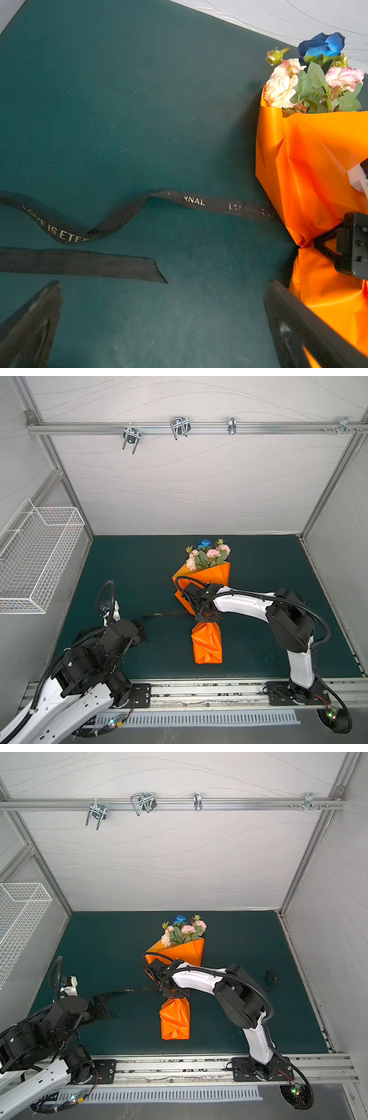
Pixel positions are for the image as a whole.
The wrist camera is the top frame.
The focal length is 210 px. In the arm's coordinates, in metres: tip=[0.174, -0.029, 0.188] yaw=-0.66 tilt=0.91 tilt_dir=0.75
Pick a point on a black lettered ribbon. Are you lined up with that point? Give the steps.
Black lettered ribbon: at (37, 259)
Spot straight below the gripper: (130, 285)
Error right in the picture ≈ -0.113 m
Error up in the picture ≈ 0.027 m
Picture right, in the arm's axes = (cos(yaw), sin(yaw)) = (cos(-0.66), sin(-0.66)) = (0.790, -0.613)
Picture up, in the arm's axes = (-sin(yaw), cos(yaw)) = (0.613, 0.790)
Move = error right × picture right + error up × picture up = -0.113 × (0.790, -0.613) + 0.027 × (0.613, 0.790) = (-0.073, 0.091) m
New position = tip + move = (0.174, -0.029) + (-0.073, 0.091) = (0.101, 0.062) m
Distance to move = √((-0.073)² + 0.091²) = 0.117 m
Lined up (within 0.02 m)? 0.117 ≥ 0.02, so no
